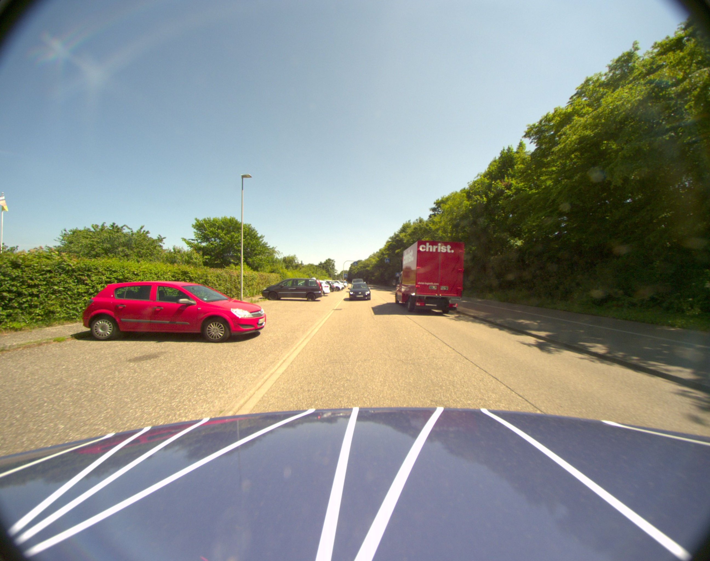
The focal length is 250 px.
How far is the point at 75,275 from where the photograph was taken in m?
7.52

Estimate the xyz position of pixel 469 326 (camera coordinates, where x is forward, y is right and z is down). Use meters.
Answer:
(10.17, 4.62, 1.77)

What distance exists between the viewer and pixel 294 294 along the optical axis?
18703 millimetres

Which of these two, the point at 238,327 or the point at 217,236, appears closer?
the point at 238,327

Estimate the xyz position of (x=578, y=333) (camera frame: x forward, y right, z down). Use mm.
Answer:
(8093, 7227, 1624)

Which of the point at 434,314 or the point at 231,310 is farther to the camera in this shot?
the point at 434,314

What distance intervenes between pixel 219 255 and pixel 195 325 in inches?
1172

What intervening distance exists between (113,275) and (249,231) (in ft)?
84.0

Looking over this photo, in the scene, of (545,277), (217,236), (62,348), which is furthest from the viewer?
(217,236)

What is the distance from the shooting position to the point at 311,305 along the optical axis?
1703cm

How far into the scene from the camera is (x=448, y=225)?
124 ft

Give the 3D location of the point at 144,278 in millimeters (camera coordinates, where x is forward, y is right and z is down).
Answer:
(9782, -8300, -176)

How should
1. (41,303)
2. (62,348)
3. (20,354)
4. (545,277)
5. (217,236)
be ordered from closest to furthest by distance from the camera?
(20,354) → (62,348) → (41,303) → (545,277) → (217,236)

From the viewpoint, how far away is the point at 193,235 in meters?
33.1

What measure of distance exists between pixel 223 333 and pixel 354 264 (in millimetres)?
49655

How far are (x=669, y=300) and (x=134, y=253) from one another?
3172cm

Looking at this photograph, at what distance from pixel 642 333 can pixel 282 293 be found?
18.2 metres

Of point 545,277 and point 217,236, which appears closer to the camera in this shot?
point 545,277

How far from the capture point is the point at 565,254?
13921mm

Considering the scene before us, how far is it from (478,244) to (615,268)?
947 cm

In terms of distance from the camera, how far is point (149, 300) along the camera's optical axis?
19.8 ft

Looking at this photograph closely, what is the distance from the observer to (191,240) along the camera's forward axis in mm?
30062

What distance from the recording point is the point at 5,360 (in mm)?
4847
